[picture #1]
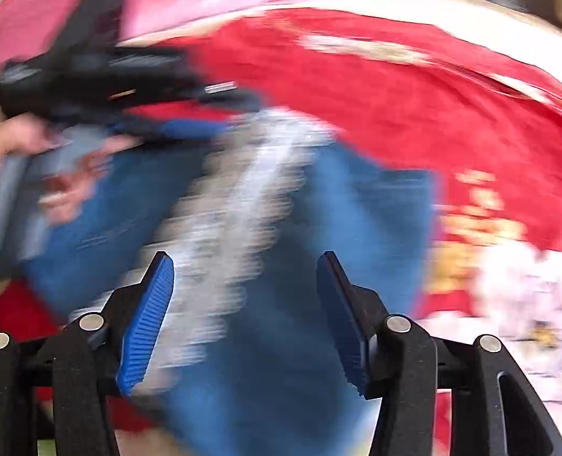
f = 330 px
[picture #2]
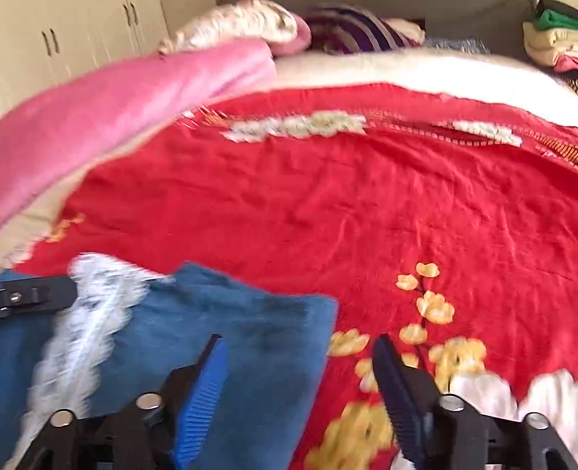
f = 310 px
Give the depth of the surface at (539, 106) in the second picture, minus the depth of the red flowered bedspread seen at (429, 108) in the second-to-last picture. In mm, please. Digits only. 131
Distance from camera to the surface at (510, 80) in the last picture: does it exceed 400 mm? yep
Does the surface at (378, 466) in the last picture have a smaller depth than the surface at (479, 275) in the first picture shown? yep
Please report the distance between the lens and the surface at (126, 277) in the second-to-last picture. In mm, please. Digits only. 198
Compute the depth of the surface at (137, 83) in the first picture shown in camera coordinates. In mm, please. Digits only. 149
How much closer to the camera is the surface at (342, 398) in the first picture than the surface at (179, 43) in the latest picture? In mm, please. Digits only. 846
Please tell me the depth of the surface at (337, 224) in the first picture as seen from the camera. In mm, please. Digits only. 197
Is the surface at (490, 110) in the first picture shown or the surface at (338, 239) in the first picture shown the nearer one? surface at (338, 239) in the first picture shown
